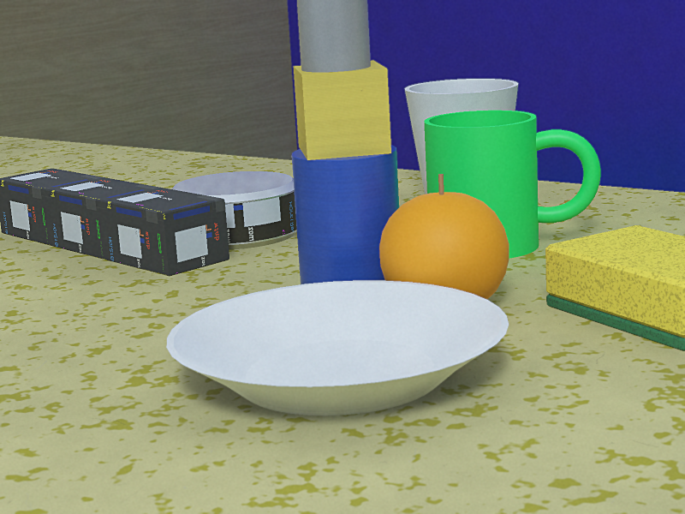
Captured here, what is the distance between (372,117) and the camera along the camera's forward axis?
66.4 centimetres

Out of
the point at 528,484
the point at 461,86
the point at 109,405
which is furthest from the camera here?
the point at 461,86

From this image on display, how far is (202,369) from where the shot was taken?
523 millimetres

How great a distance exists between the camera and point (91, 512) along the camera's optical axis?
1.492ft

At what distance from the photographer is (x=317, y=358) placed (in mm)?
589

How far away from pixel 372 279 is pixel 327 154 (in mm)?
69

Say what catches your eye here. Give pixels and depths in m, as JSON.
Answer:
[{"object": "plate", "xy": [337, 343], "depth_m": 0.607}, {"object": "cylinder", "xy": [342, 214], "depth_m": 0.667}]

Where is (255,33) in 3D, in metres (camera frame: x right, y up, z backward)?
(-0.308, 0.790, -4.608)

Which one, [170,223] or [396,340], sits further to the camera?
[170,223]

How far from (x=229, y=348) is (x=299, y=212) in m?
0.117

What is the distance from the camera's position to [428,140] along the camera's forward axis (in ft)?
2.486

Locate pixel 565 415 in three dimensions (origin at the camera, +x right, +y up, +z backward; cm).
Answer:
(8.8, -6.3, -51.6)

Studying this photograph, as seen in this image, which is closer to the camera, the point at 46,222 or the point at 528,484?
the point at 528,484

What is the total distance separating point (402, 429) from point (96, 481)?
0.392 ft

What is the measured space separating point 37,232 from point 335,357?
1.124ft

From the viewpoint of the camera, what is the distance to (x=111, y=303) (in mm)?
711

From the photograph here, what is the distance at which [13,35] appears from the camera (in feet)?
12.763

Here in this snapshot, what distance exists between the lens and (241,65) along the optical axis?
4579mm
